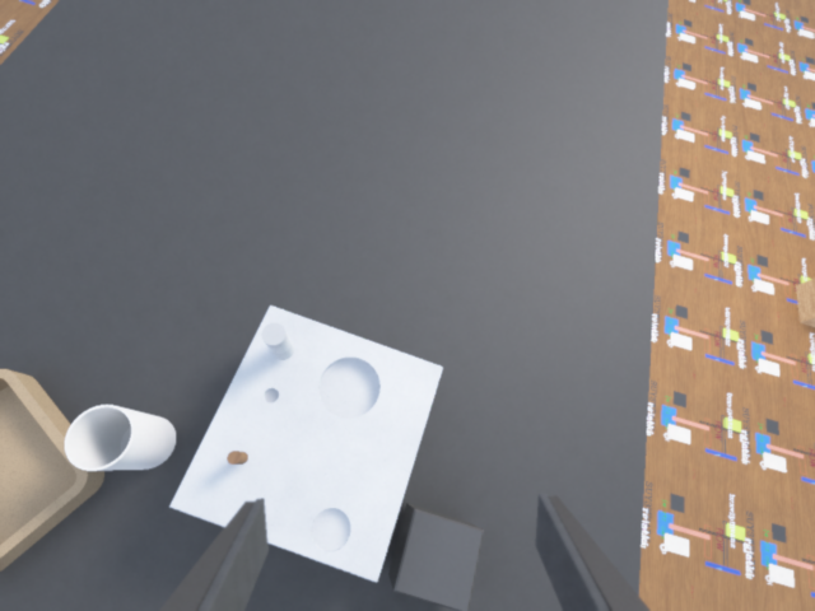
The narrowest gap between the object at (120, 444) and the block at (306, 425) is 4 cm.
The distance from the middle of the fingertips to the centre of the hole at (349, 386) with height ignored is 6 cm.
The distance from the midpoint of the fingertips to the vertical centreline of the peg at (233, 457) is 8 cm.
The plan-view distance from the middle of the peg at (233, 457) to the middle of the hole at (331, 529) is 7 cm.
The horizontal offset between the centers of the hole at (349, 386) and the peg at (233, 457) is 8 cm.
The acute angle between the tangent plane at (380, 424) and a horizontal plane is 0°.
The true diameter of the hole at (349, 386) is 4 cm.
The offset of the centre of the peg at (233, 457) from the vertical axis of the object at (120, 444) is 8 cm.
